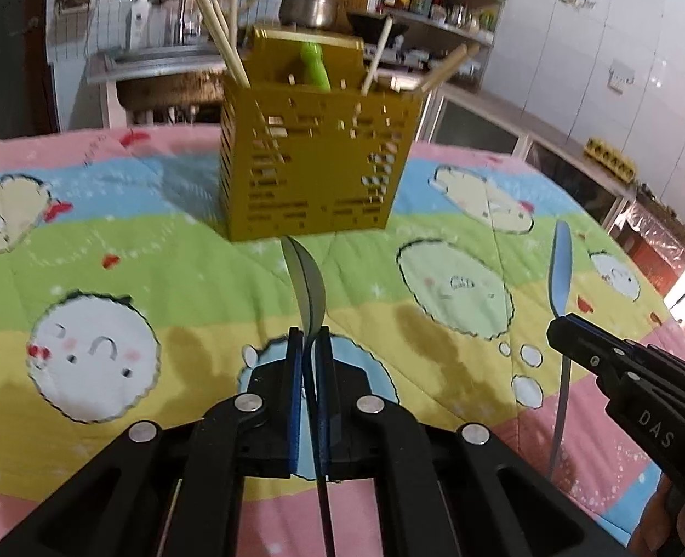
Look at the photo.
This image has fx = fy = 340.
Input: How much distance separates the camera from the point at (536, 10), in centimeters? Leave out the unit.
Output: 125.6
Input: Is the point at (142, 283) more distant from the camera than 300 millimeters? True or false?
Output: False.
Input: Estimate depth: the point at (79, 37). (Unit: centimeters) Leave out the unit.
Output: 77.1
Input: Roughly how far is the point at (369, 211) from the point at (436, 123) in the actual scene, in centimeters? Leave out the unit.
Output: 151.8
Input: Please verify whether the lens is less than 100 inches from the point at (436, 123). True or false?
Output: True.
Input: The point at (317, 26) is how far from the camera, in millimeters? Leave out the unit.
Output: 1072
